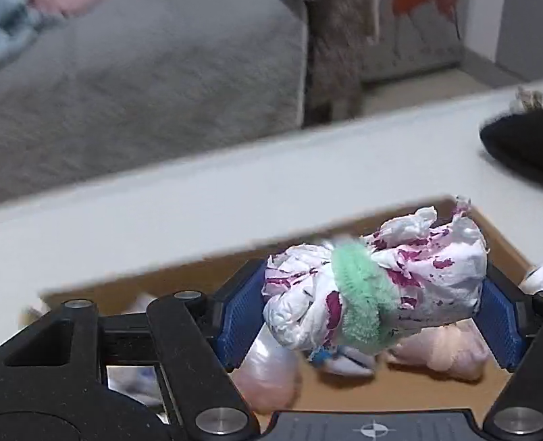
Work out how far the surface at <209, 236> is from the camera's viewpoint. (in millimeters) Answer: 421 mm
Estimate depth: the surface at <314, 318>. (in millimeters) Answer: 128 mm
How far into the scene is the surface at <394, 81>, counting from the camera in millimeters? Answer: 1619 mm
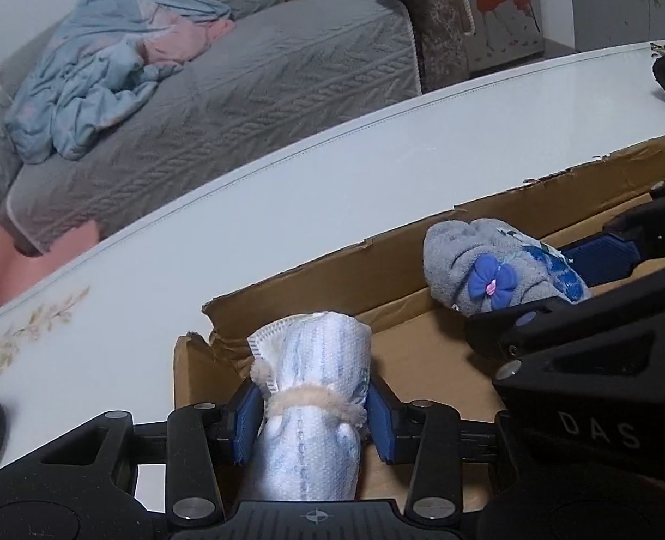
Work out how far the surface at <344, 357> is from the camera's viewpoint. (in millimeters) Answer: 137 mm
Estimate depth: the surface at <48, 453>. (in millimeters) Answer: 69 mm
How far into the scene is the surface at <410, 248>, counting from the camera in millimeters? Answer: 177 mm
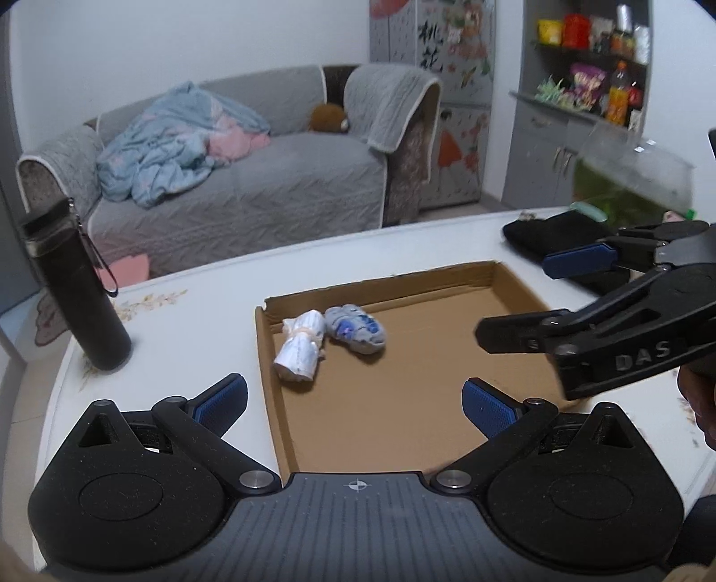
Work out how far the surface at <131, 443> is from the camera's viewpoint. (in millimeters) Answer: 63 mm
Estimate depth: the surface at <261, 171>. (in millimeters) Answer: 1090 mm
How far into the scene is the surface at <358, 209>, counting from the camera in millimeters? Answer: 1249 mm
